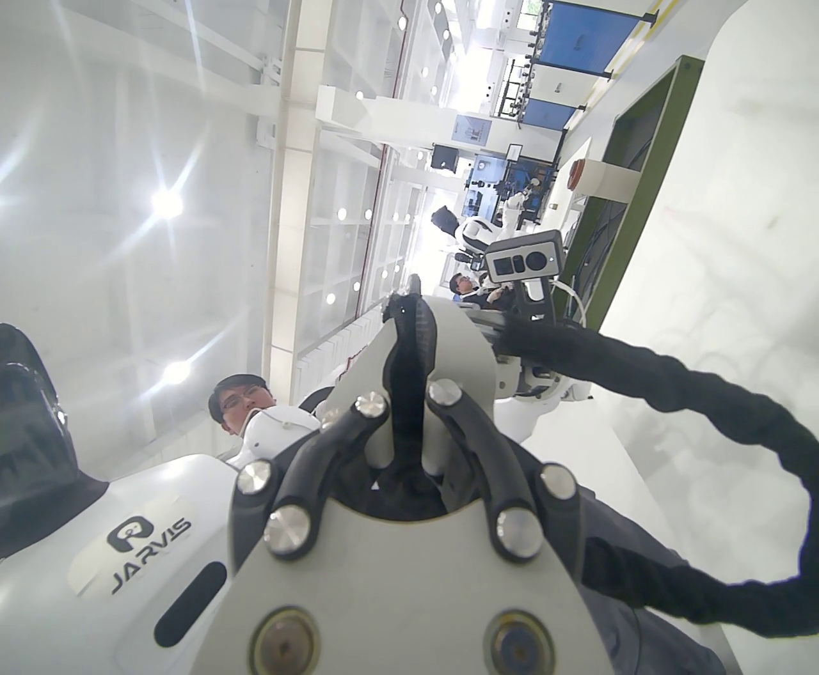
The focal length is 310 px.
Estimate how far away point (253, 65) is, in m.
3.352
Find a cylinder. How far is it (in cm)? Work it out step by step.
Position in the image: (596, 179)
Edges: (599, 197), (607, 164)
Apparent size = √((607 − 599)² + (197 − 164)²) = 34 px
True size ≈ 7.6 cm
Distance = focal length × true size / apparent size = 310 × 7.6 / 34 = 69.3 cm
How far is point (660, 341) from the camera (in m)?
0.372
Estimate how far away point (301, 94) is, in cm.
373.6
